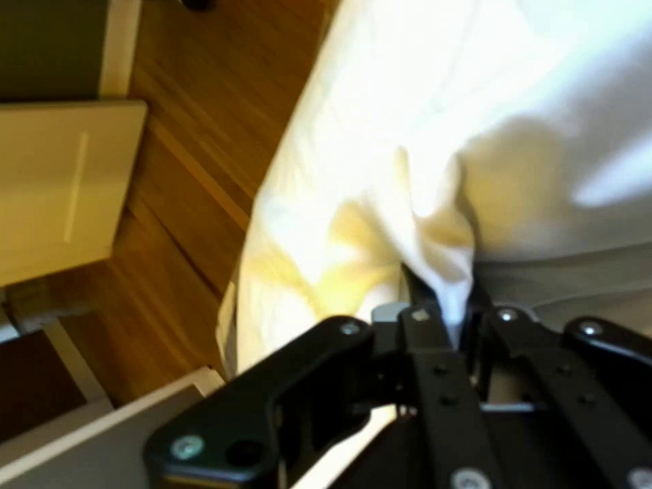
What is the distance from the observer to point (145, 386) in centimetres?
242.7

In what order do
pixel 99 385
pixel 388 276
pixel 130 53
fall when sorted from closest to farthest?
1. pixel 388 276
2. pixel 130 53
3. pixel 99 385

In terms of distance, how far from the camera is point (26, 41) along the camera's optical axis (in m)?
1.537

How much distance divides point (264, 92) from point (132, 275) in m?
1.200

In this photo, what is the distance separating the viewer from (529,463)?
0.082 metres

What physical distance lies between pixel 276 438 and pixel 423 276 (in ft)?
0.216

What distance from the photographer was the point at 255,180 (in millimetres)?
1517

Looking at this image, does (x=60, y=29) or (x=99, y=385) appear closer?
(x=60, y=29)

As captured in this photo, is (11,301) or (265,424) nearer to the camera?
(265,424)

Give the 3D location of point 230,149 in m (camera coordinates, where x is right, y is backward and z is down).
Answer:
(-0.296, -1.564, -0.295)

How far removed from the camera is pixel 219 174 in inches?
64.14

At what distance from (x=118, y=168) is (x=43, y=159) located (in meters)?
0.289

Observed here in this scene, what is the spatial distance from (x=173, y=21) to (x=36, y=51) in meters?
0.426

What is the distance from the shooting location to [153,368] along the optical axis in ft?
7.598

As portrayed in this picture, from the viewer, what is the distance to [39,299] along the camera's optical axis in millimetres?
3064

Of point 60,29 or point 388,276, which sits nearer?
point 388,276

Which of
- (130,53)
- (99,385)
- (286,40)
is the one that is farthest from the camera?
(99,385)

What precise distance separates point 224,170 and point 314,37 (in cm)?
54.6

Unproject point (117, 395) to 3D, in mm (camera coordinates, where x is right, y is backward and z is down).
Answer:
(-1109, -2687, 804)

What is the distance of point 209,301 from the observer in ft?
6.101

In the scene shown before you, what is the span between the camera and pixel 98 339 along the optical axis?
2.658m

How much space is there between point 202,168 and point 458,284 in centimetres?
163.6

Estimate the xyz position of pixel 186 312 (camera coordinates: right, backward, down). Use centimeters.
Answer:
(-55.0, -198.7, 26.7)
